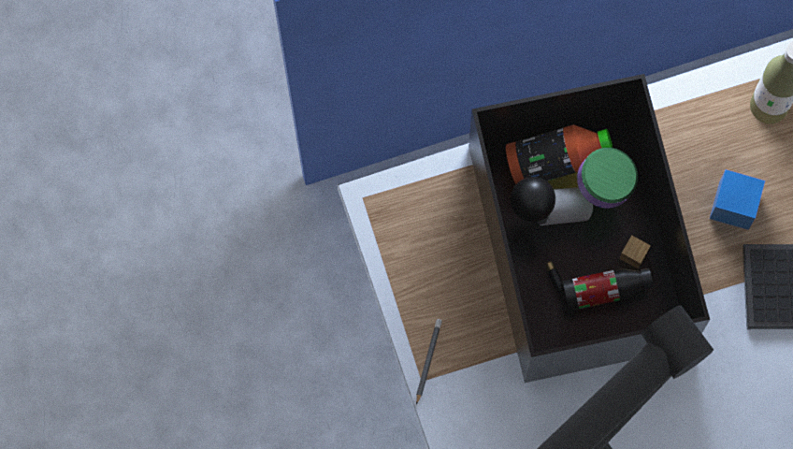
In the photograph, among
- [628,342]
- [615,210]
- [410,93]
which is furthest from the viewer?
[410,93]

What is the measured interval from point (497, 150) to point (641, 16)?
599 mm

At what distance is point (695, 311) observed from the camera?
2.868 m

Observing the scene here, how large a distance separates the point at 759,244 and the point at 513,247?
371 millimetres

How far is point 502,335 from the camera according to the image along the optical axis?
117.02 inches

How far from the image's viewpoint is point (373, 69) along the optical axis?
3331 millimetres

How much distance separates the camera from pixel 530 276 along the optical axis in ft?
9.828

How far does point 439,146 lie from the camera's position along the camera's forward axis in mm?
3808

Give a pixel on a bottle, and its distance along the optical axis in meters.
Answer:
[554,152], 2.937 meters

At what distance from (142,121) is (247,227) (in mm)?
299

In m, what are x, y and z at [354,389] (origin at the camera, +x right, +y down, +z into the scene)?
(-0.077, 0.306, 3.673)

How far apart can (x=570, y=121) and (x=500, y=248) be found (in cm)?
26.1

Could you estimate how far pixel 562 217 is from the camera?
2949 millimetres

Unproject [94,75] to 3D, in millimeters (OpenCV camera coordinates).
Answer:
(-587, -290, 3856)

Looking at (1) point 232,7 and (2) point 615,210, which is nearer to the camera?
(2) point 615,210

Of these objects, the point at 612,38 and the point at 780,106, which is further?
the point at 612,38

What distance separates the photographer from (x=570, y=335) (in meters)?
2.969

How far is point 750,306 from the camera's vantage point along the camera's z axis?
296.8 cm

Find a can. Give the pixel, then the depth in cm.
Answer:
(607, 178), 290.4 cm
